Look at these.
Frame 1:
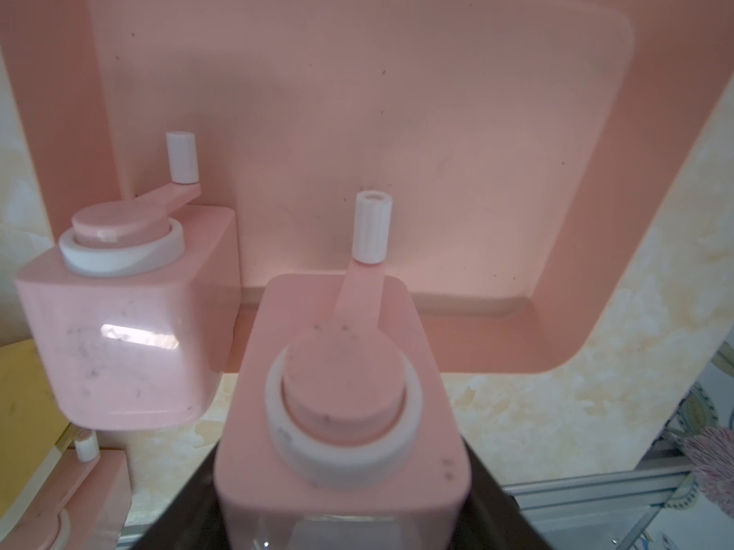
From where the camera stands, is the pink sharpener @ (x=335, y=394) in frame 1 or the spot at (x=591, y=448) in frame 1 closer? the pink sharpener @ (x=335, y=394) in frame 1
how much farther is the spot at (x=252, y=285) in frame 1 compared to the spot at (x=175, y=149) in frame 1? About 55 mm further away.
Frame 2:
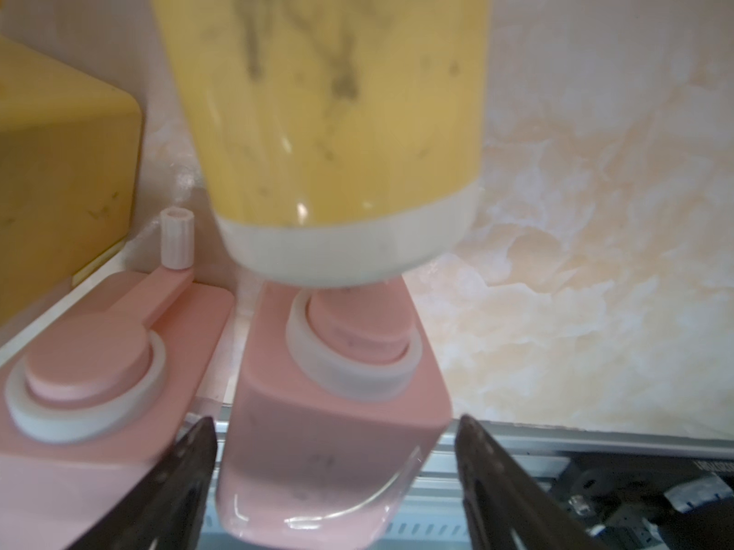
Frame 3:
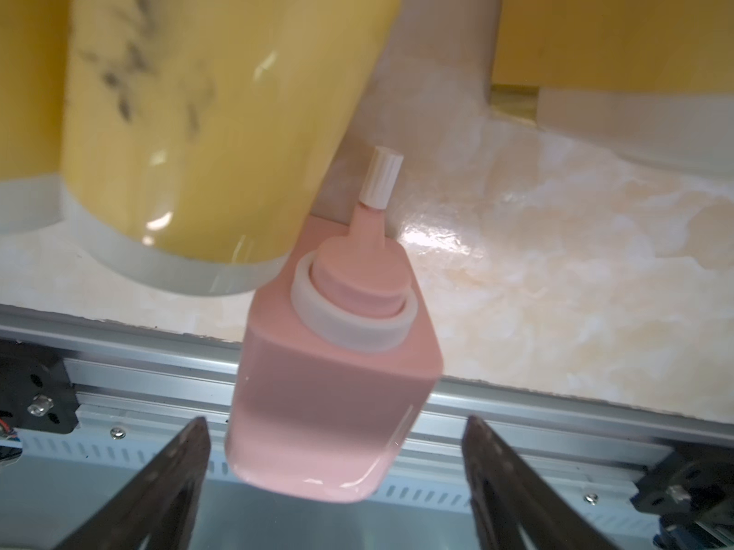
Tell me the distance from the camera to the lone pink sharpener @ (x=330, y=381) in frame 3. About 78 mm.
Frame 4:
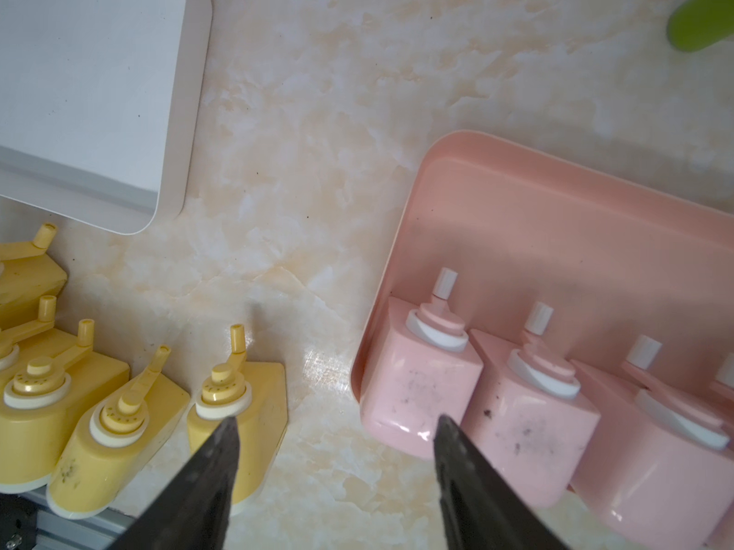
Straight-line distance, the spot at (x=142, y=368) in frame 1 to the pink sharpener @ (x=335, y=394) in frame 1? About 78 mm.
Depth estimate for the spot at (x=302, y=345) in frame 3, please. Approximately 74 mm.
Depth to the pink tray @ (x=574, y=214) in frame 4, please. 231 mm.
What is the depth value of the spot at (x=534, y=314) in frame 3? Roughly 172 mm from the viewpoint.
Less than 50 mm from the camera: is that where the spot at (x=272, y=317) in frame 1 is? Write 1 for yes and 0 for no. 0
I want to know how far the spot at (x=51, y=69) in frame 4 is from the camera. The spot at (x=51, y=69) in frame 4 sits about 220 mm away.
